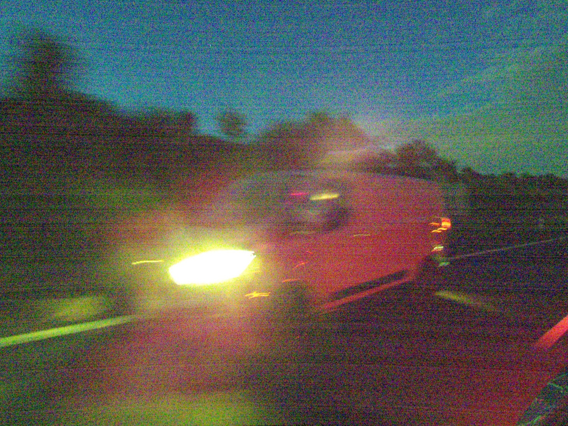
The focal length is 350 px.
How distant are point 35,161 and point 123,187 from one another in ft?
11.0

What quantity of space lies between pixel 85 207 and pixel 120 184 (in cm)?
273

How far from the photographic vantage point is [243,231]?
413 centimetres

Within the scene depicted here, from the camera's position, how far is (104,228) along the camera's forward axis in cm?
1165

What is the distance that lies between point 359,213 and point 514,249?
12.1 meters

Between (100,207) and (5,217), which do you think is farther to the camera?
(100,207)

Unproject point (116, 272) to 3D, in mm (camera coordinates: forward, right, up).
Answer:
(8200, -3920, -1347)

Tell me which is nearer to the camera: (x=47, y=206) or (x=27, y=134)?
(x=47, y=206)

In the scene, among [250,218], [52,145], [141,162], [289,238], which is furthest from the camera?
[141,162]

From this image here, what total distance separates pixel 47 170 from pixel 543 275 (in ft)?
55.2

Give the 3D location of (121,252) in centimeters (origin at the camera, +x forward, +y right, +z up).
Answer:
(1051, -489, -114)

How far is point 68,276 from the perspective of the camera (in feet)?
25.1

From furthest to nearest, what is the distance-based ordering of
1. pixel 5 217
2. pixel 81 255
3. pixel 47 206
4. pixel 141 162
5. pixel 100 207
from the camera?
pixel 141 162, pixel 100 207, pixel 47 206, pixel 5 217, pixel 81 255

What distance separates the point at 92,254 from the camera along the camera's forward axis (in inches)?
366

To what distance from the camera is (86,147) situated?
48.6 feet

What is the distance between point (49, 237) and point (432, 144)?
5487 cm

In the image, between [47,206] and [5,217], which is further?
[47,206]

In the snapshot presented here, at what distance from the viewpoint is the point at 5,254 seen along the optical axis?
8.72m

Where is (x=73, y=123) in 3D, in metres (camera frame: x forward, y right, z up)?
(14.57, -8.85, 3.62)

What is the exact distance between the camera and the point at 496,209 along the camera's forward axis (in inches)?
1522

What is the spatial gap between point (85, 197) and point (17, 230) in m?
2.97

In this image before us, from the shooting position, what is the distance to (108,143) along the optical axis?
15.0 meters

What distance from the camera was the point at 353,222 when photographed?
467 cm
